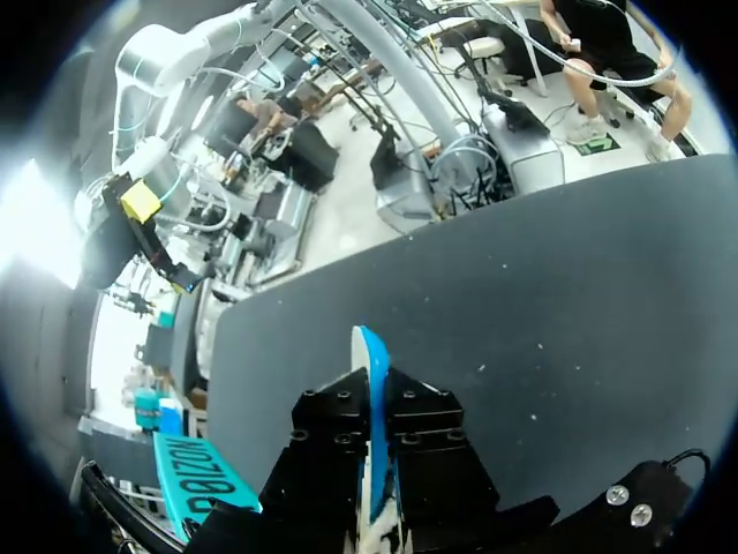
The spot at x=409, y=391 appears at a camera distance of 8.8 cm.
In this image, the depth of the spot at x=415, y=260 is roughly 22.6 cm.
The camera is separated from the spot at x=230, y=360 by 42.7 cm.
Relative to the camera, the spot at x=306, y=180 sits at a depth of 199.2 cm.
